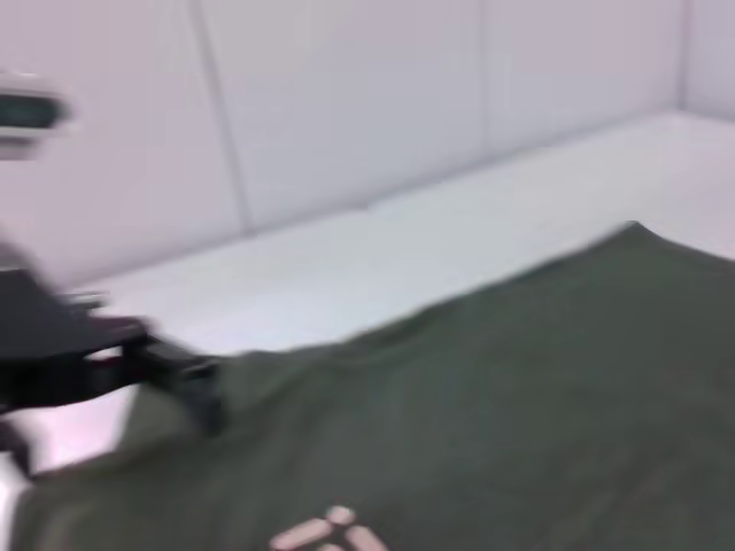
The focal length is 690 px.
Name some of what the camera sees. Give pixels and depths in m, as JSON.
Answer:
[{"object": "shirt", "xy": [517, 390], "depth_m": 0.551}]

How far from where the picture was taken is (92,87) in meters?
0.77

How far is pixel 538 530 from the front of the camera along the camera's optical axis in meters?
0.42

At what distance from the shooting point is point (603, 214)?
2.788 ft

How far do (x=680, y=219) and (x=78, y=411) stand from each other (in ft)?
2.19

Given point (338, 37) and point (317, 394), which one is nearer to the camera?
point (317, 394)

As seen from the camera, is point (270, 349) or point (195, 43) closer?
point (270, 349)

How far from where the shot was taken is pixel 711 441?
479mm

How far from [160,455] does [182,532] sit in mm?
81

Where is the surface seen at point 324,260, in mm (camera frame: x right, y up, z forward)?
(-59, 22, 817)

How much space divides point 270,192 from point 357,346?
0.34m

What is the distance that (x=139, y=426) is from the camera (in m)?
0.57

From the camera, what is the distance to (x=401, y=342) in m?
0.63

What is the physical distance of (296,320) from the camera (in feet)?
2.28

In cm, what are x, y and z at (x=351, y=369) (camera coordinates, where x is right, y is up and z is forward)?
(-1.9, -7.8, 60.0)

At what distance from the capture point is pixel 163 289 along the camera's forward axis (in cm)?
79.1

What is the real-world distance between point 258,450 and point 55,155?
45.4 centimetres

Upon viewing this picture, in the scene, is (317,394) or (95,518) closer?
(95,518)
